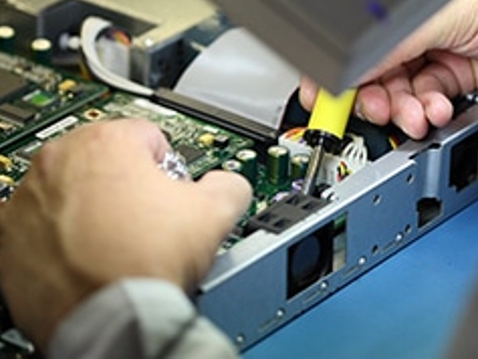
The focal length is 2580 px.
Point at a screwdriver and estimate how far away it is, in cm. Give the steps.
Position in the image: (325, 130)
Edges: (303, 192), (347, 89)
Size in the image = sqrt((347 - 303)**2 + (192 - 89)**2) = 112 px
True size ~ 5.6 cm
Depth = focal length * true size / size in the image = 2580 * 5.6 / 112 = 129.0 cm
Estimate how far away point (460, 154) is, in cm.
130.4
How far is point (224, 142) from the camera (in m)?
1.289
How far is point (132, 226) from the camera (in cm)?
110.7
